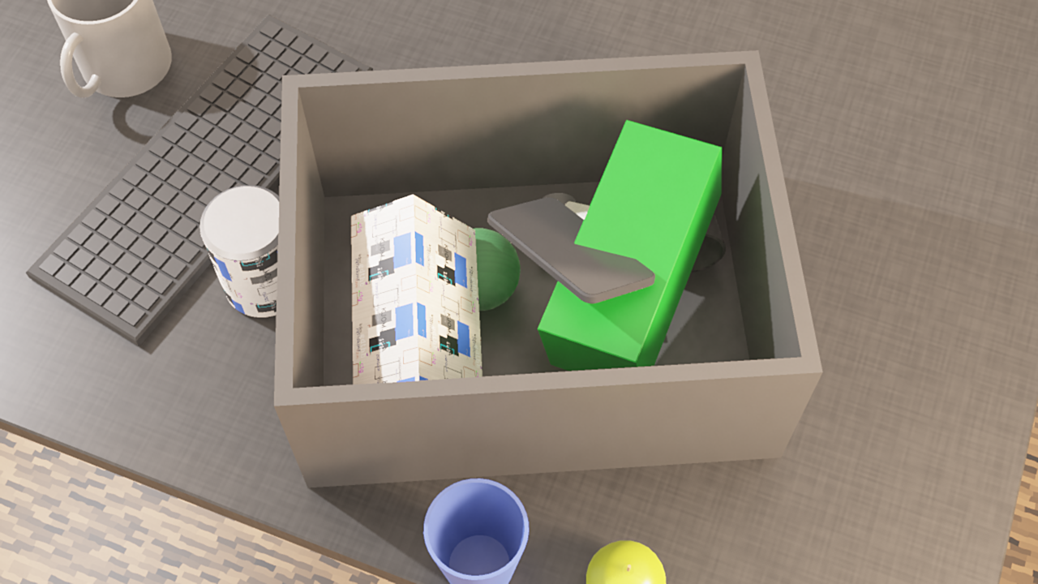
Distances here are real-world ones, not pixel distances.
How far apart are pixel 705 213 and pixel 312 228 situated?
0.336 m

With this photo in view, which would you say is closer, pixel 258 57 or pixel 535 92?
pixel 535 92

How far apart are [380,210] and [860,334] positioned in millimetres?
442

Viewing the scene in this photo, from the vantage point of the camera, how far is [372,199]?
121.2 centimetres

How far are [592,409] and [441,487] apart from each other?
17.7 centimetres

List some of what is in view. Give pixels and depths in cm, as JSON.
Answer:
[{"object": "keyboard", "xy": [174, 182], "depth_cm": 120.3}, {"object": "box", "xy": [413, 295], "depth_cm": 100.0}]

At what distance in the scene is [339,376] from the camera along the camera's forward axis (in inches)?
44.22

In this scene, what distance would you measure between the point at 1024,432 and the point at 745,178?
323 millimetres

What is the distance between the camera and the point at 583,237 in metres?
1.027

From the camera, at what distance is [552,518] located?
106.5 centimetres

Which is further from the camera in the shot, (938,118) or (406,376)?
(938,118)

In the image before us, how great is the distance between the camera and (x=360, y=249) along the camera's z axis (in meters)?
1.045

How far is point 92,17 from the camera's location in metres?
1.280

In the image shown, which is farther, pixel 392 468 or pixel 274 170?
pixel 274 170

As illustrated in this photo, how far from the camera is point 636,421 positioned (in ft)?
3.278

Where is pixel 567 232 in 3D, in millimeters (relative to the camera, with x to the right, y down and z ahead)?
(39, -48, 1040)

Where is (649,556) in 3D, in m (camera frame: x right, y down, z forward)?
(0.101, 0.205, 0.997)

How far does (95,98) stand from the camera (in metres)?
1.271
